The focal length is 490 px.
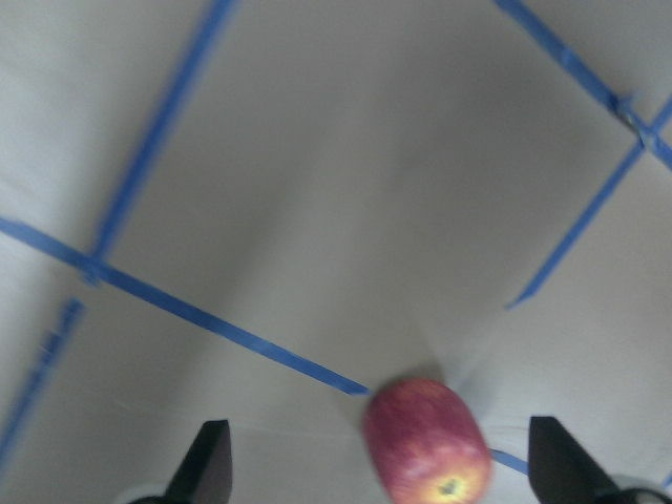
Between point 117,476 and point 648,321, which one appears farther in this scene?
point 648,321

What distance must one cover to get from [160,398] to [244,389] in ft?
0.168

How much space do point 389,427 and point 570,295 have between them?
0.505 feet

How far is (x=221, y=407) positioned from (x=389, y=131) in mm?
201

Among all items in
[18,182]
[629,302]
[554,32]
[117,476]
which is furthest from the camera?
[629,302]

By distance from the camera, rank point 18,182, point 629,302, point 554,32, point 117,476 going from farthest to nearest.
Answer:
point 629,302 > point 117,476 > point 554,32 > point 18,182

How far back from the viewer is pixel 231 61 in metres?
0.244

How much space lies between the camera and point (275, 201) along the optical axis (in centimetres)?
27.3

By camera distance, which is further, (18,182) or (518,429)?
(518,429)

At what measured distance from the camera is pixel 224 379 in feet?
1.004

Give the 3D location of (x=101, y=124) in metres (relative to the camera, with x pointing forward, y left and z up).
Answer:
(0.243, 0.118, 0.065)

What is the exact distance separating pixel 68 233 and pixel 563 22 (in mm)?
293

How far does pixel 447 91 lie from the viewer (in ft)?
0.886

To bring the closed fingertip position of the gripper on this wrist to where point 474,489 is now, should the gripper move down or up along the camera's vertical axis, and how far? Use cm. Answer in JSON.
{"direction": "down", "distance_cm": 8.6}

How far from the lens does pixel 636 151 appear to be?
1.005ft

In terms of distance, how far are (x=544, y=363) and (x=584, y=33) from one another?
8.60 inches

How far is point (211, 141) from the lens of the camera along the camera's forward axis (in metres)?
0.256

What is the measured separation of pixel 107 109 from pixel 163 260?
0.083 metres

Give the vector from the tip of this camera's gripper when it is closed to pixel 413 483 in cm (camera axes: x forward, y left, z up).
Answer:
(12.5, -3.1, -7.7)

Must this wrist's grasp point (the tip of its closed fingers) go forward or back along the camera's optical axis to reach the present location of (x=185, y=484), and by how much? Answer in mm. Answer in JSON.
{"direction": "back", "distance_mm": 49}

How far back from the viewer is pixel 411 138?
275mm

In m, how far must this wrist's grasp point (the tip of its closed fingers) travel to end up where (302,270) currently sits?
0.143

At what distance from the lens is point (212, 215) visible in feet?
0.884

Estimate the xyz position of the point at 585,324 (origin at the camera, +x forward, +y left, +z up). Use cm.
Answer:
(34.6, -17.5, -5.1)

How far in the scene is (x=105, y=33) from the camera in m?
0.229

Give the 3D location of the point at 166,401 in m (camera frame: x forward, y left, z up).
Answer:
(0.304, 0.107, -0.092)

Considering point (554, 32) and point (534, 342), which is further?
point (534, 342)
